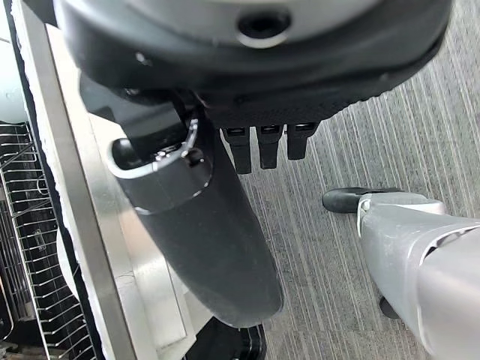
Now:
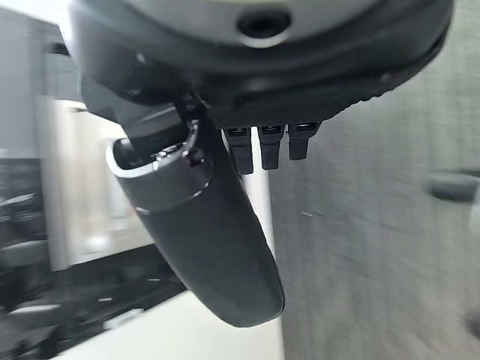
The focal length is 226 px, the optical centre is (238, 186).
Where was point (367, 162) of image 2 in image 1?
[291, 182]
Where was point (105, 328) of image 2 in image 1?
out of view
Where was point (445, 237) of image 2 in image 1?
[357, 236]
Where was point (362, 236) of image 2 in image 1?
[297, 247]
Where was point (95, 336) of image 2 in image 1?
out of view
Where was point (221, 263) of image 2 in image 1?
on the gripper
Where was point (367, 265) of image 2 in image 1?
[306, 272]
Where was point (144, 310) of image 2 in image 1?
out of view
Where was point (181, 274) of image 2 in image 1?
on the gripper
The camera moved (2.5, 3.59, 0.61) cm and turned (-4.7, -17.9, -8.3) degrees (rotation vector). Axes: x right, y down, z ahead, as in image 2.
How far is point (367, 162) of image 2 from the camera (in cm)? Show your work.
Same point in image 1: (291, 182)
Lens distortion: small
With the camera's turn undone = (291, 182) rotated by (4.7, 17.9, 8.3) degrees = (376, 176)
Disparity in y = 176 - 162 = 14 px
Pixels from centre = 176 - 186 = -10 px
Depth = (focal length · move down - pixels from centre · move ahead) / disparity = (226 · 3.59 - (-10) · 0.61) / 14 = (811.34 - (-6.1)) / 14 = 817.44 / 14 = 58.4 cm
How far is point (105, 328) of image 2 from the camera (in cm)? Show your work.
Same point in image 1: out of view, so can't triangulate
Depth by eye ≈ 42.0 cm
